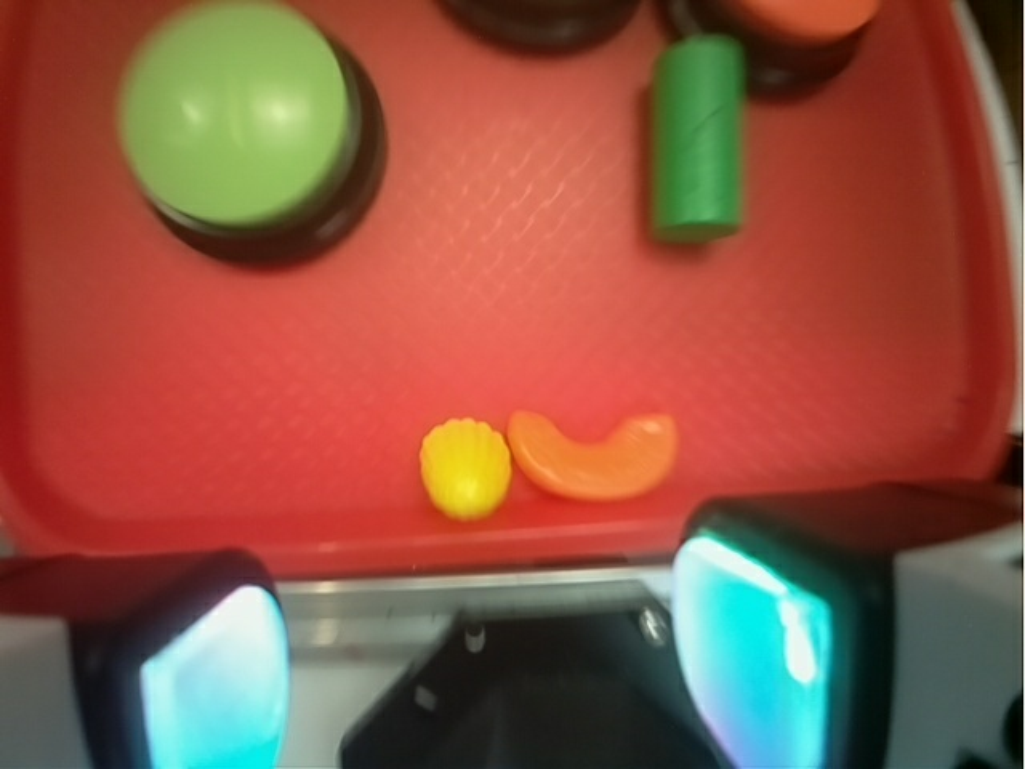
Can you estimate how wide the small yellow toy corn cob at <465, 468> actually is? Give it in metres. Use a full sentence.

The small yellow toy corn cob at <465, 468> has a width of 0.029 metres.

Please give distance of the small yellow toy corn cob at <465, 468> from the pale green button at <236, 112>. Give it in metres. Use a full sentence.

A straight line from the small yellow toy corn cob at <465, 468> to the pale green button at <236, 112> would be 0.125 metres long.

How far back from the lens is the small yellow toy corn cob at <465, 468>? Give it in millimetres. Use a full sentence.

The distance between the lens and the small yellow toy corn cob at <465, 468> is 162 millimetres.

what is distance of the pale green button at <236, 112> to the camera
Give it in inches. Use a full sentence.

The pale green button at <236, 112> lies at roughly 5.8 inches from the camera.

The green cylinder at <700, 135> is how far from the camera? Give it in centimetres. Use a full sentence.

The z-distance from the camera to the green cylinder at <700, 135> is 16.5 centimetres.

